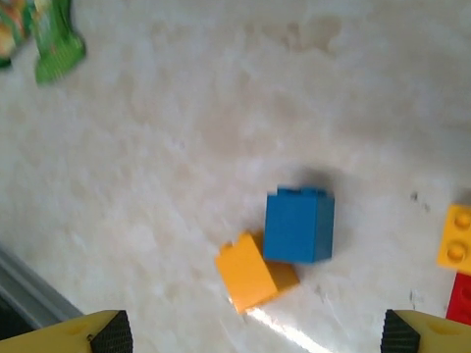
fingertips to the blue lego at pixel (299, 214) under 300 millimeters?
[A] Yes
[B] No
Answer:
[A]
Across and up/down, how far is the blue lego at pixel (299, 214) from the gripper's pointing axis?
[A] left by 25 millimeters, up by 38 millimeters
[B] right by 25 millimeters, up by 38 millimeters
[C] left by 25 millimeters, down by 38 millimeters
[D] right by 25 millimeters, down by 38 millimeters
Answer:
[D]
